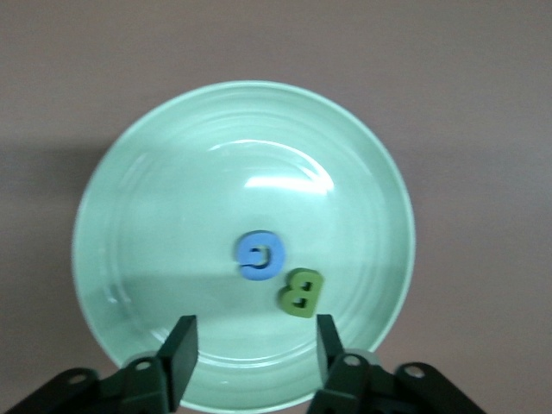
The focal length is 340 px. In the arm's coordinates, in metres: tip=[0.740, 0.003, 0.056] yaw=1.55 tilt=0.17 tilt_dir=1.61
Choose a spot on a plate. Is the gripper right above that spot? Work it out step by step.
Plate: pixel (236, 161)
Spot straight below the gripper: (247, 294)
Offset right in the picture ~ -0.005 m
Offset up in the picture ~ 0.084 m
Picture right, in the arm's axes = (cos(yaw), sin(yaw)) = (cos(1.55), sin(1.55)) = (0.021, 1.000)
Picture up, in the arm's axes = (-sin(yaw), cos(yaw)) = (-1.000, 0.021)
Move = offset right * picture right + offset up * picture up = -0.005 * (0.021, 1.000) + 0.084 * (-1.000, 0.021) = (-0.084, -0.003) m
Target = tip + move = (0.740, 0.003) + (-0.084, -0.003) = (0.656, 0.000) m
Length of the move = sqrt((-0.084)**2 + (-0.003)**2) = 0.084 m
Lined up (within 0.02 m)? 0.084 >= 0.02, so no
